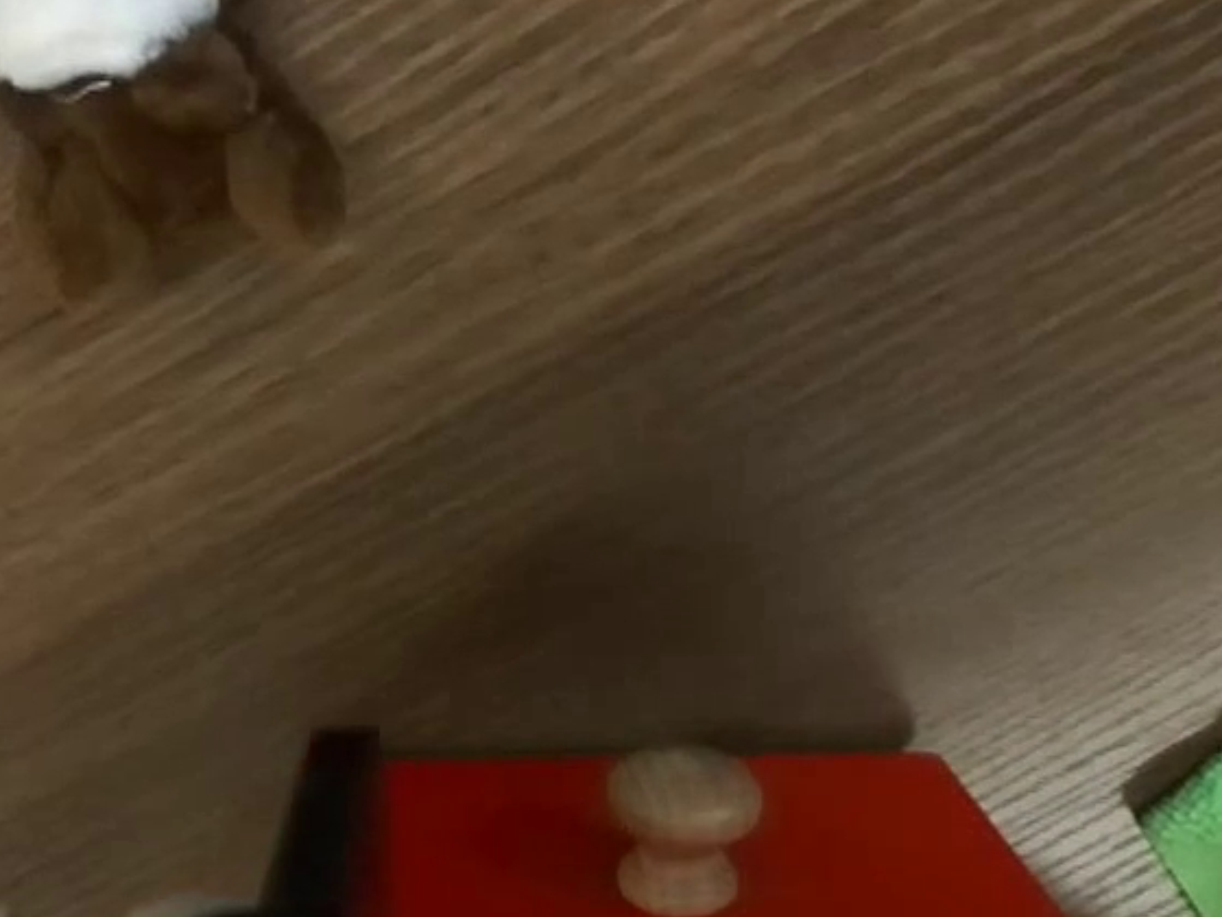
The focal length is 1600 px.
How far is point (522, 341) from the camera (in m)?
0.26
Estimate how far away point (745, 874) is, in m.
0.24
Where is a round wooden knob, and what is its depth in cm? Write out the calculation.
Position in the image: (686, 795)
Opposite edges: (685, 747), (685, 915)
Span in pixels = 915 - 747 = 168 px
Real span ≈ 2.6 cm
Depth = focal length × real span / span in pixels = 1600 × 2.6 / 168 = 24.8 cm
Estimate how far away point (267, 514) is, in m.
0.27
